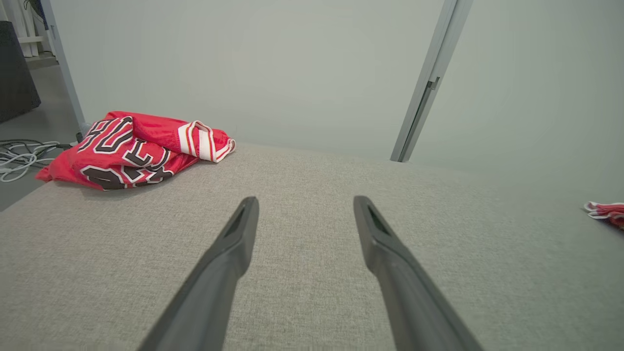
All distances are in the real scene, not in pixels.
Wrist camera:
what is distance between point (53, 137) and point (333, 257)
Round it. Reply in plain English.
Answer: About 150 cm apart.
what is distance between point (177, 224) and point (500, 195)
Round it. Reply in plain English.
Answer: About 47 cm apart.
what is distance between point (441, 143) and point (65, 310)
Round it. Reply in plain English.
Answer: About 84 cm apart.
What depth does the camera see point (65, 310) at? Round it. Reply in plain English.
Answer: The camera is 16 cm from point (65, 310).
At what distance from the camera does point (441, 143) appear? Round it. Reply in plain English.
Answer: Roughly 74 cm.
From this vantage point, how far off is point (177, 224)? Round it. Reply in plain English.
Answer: 24 cm.
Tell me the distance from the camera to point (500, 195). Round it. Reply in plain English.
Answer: Estimated at 39 cm.
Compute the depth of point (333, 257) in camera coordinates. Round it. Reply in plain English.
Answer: That's 23 cm.
